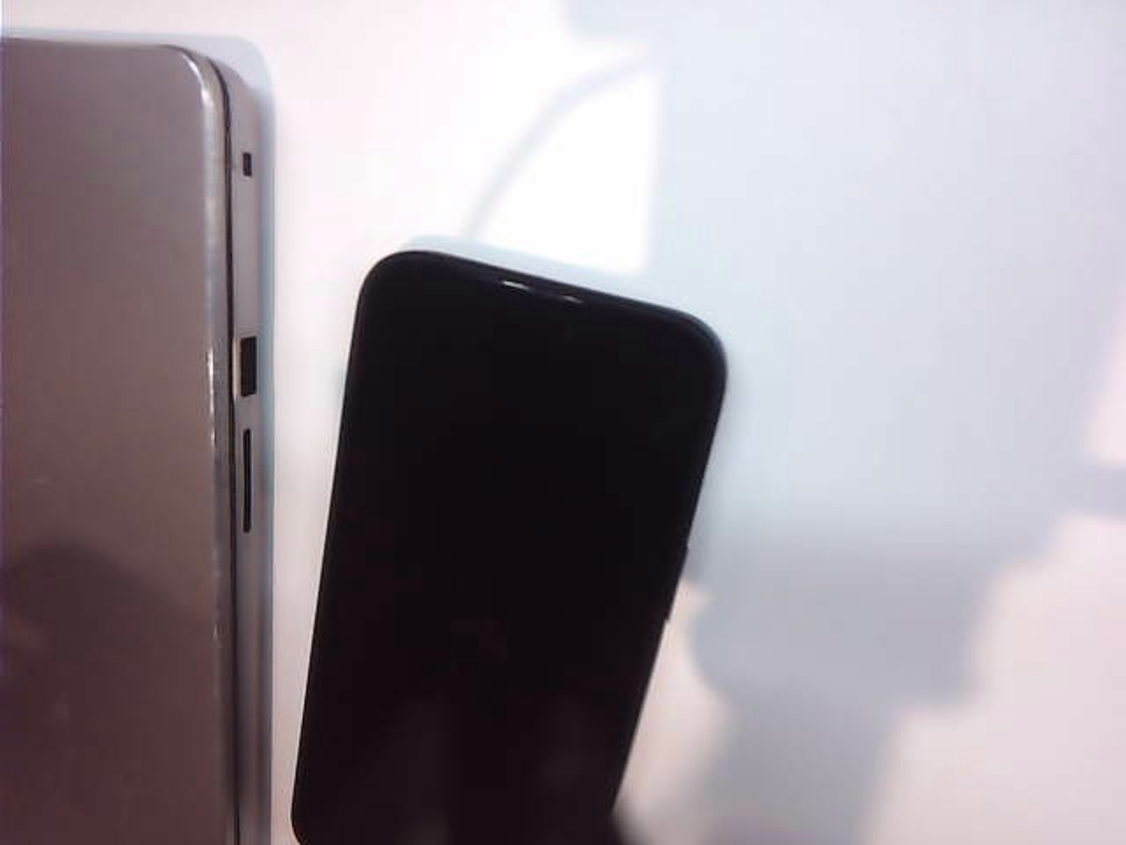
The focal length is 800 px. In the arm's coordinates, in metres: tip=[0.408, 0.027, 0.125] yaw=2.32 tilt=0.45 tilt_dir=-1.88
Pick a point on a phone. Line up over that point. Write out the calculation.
Phone: pixel (511, 546)
Going straight down, the gripper lands at: (625, 535)
Gap right in the picture ≈ -0.026 m
Gap up in the picture ≈ -0.006 m
Picture right, in the arm's axes = (cos(yaw), sin(yaw)) = (cos(2.32), sin(2.32)) = (-0.681, 0.732)
Picture up, in the arm's axes = (-sin(yaw), cos(yaw)) = (-0.732, -0.681)
Move = gap right × picture right + gap up × picture up = -0.026 × (-0.681, 0.732) + (-0.006) × (-0.732, -0.681) = (0.022, -0.015) m
Target = tip + move = (0.408, 0.027) + (0.022, -0.015) = (0.430, 0.012) m
Length of the move = √(0.022² + (-0.015)²) = 0.027 m
Lined up to begin with (within 0.02 m)? 0.027 ≥ 0.02, so no
